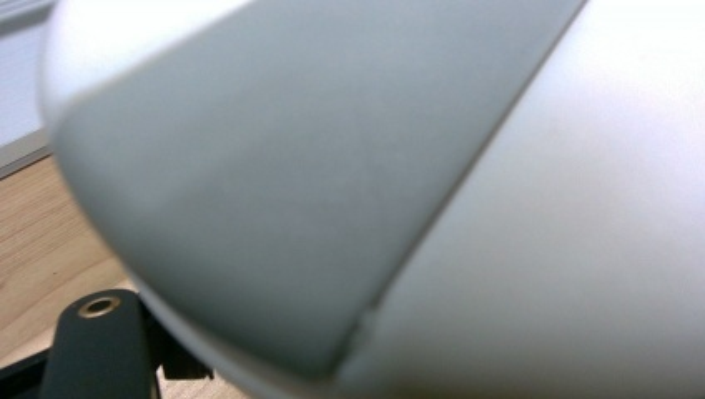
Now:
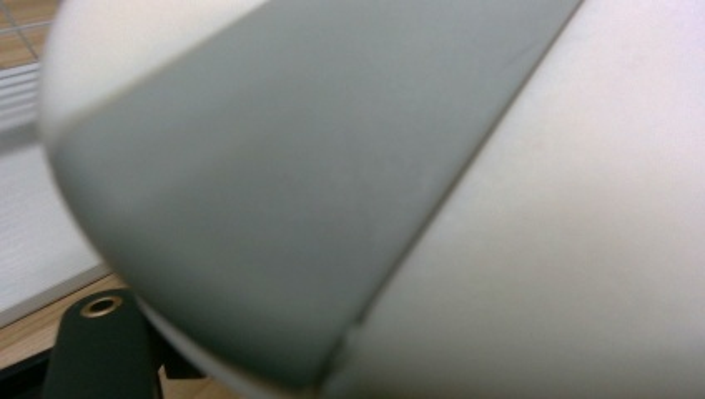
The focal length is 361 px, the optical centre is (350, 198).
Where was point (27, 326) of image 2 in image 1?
out of view
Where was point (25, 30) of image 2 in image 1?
out of view
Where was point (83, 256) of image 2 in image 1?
out of view
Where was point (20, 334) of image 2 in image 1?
out of view
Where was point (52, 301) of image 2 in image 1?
out of view
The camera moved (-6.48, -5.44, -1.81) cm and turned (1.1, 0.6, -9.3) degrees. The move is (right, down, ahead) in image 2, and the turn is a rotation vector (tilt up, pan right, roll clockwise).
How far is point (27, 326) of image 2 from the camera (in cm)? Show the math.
Match in image 1: out of view, so can't triangulate
Depth ≈ 15.1 cm
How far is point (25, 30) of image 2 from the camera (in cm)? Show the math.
Match in image 1: out of view, so can't triangulate
Depth ≈ 25.0 cm
